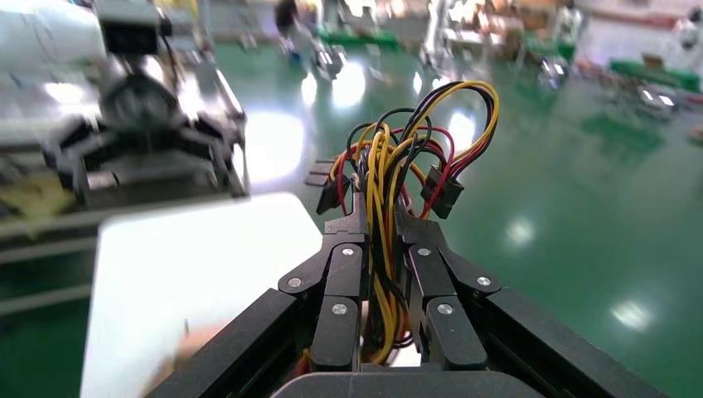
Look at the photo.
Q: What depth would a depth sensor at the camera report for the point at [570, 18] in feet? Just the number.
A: 18.1
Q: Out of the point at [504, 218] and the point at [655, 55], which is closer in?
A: point at [504, 218]
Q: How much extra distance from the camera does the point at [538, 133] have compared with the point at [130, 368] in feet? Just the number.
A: 11.5
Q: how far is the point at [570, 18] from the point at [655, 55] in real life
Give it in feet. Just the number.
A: 4.2
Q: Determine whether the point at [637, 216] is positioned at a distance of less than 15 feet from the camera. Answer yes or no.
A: yes
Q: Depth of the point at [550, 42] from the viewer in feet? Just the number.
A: 18.9
